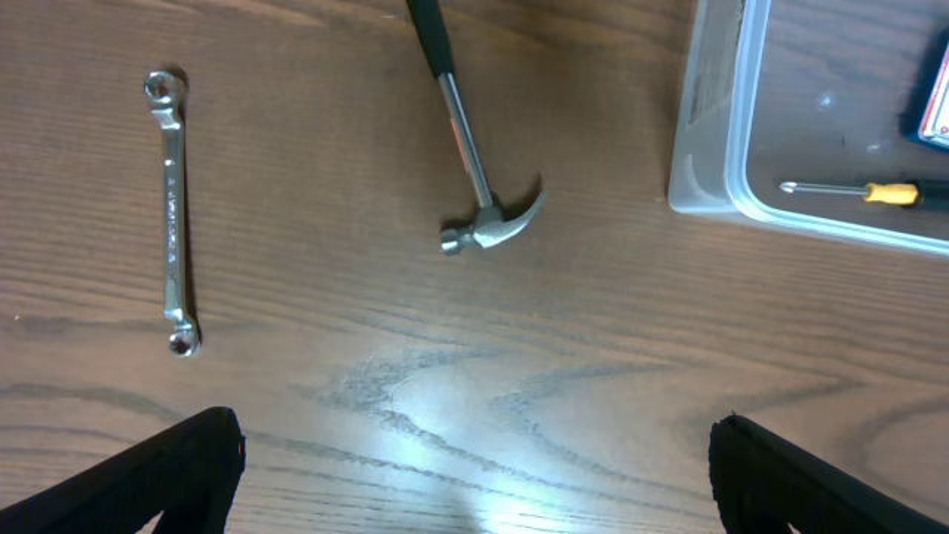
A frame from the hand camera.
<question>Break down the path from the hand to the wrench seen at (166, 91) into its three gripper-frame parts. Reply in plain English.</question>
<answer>To get to the wrench seen at (166, 91): 18.3 centimetres left, 4.2 centimetres up and 22.7 centimetres forward.</answer>
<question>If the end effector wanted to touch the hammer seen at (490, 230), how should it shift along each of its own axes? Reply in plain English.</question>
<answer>The fingertips will meet the hammer seen at (490, 230) after a gripper-frame move of 0.7 centimetres right, 3.0 centimetres down and 18.7 centimetres forward.</answer>
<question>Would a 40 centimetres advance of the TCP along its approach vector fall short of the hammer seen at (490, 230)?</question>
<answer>No.</answer>
